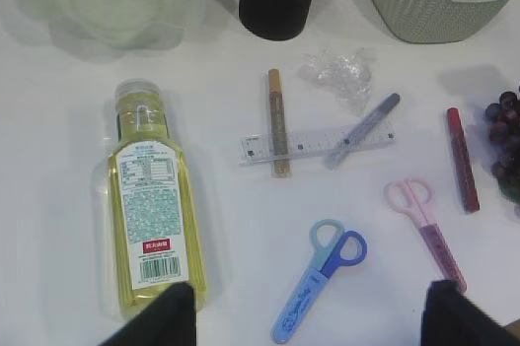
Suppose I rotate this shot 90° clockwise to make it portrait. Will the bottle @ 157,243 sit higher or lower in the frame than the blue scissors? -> higher
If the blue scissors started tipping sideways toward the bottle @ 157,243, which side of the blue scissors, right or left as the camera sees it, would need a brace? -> left
